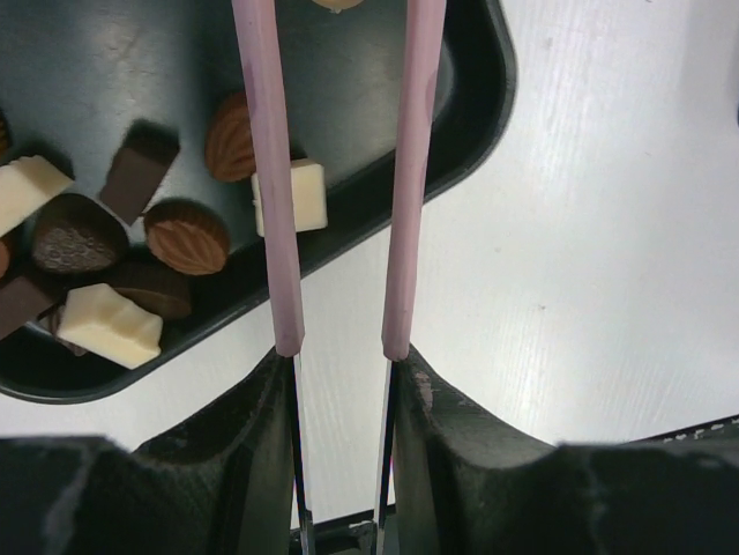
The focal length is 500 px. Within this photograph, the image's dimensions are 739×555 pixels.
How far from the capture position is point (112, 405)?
0.238 meters

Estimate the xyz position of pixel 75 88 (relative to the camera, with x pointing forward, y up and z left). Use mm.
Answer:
(170, 66, 103)

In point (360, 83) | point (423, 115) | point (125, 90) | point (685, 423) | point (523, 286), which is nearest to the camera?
point (423, 115)

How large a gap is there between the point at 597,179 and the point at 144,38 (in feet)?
0.694

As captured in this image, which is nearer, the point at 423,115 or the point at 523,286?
the point at 423,115

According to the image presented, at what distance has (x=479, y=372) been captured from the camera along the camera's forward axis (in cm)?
29.8

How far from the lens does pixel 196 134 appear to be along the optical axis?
0.618ft

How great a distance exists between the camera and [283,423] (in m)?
0.090

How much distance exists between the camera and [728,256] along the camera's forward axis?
306mm

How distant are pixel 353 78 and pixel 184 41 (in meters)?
0.063

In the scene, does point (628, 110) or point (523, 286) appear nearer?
point (628, 110)

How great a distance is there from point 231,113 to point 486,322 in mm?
174

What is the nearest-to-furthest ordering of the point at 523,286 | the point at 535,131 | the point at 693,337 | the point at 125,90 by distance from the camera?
the point at 125,90
the point at 535,131
the point at 523,286
the point at 693,337

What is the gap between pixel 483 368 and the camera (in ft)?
0.973

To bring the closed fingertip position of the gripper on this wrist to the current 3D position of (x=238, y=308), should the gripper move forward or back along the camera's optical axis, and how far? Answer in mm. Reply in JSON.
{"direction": "forward", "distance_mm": 54}

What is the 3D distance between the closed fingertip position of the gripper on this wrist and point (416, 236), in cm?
5.6

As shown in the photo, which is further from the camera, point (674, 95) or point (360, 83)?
point (674, 95)

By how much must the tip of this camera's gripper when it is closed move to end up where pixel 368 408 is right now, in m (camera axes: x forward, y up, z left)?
(0.139, -0.056, -0.007)

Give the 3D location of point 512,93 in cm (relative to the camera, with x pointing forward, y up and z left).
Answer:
(19.2, 7.0, -5.4)

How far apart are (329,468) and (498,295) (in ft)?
0.479

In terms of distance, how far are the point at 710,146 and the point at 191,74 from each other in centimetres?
25.4

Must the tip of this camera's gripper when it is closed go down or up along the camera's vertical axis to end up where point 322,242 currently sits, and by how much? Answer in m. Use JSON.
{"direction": "up", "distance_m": 0.034}

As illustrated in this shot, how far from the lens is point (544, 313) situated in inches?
11.37

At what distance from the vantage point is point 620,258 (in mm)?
284

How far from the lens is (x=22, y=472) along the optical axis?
0.104ft

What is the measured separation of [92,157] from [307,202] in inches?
3.22

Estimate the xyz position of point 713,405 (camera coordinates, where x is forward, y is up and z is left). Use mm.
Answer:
(385, -97, -260)
